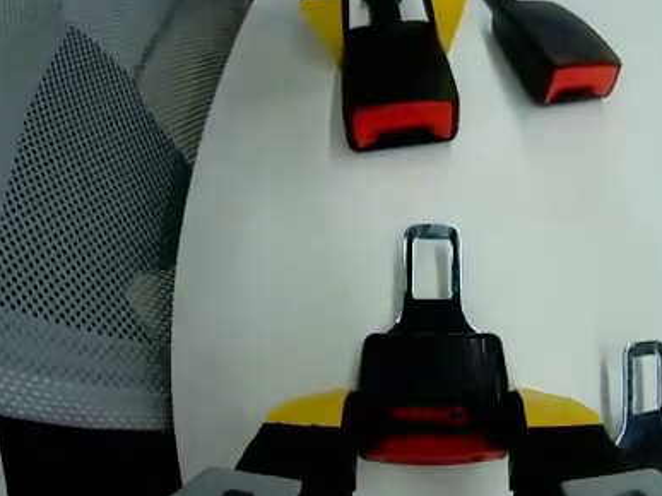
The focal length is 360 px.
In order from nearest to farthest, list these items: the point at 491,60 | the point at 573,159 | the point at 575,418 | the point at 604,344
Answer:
the point at 575,418 → the point at 604,344 → the point at 573,159 → the point at 491,60

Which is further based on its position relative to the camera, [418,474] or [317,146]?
[317,146]

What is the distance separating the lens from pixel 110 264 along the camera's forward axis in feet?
0.549

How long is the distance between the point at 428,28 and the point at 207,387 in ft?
0.665

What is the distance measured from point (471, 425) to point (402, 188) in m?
0.104

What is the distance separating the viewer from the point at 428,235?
0.148m

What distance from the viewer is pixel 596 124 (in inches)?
6.03

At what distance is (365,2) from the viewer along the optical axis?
21.2 centimetres

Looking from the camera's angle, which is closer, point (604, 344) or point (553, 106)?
point (604, 344)

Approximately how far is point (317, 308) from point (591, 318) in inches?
4.58

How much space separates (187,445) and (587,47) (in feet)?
0.908

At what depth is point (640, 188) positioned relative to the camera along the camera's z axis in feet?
0.442

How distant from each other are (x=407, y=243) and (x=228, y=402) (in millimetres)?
103

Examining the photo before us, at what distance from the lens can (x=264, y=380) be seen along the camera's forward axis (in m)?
0.143

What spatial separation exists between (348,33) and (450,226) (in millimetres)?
115

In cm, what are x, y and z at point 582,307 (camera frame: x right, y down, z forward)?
(10.3, 2.6, 12.4)

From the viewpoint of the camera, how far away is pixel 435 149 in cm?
16.5

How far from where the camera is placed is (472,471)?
0.113m

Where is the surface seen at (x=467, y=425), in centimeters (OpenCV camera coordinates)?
(4.1, 5.7, 10.0)

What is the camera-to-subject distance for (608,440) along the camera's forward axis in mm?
59

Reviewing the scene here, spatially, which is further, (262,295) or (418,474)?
(262,295)

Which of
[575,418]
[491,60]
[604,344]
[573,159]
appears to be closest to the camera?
[575,418]

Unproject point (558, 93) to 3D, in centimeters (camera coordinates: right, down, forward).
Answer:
(11.2, -8.1, 14.7)
